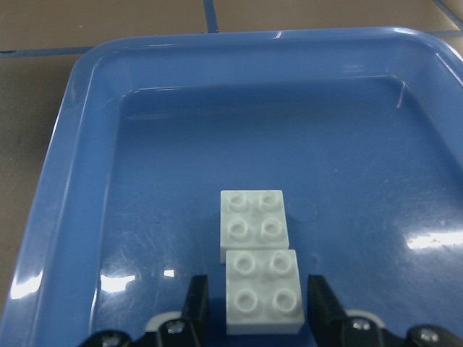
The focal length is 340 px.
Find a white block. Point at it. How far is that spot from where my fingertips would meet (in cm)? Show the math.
Where the fingertips would meet: at (257, 294), depth ≈ 16.0 cm
White block: at (264, 299), depth ≈ 13.7 cm
Forward = object depth - fingertip depth = 13.7 - 16.0 = -2.3 cm
Right of the fingertips ≈ 0.1 cm
Down from the fingertips ≈ -0.6 cm
Total distance = √(forward² + right² + down²) = √((-2.3)² + 0.1² + (-0.6)²) = 2.4 cm
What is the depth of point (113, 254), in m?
0.17
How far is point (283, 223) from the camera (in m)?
0.16
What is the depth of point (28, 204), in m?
0.19
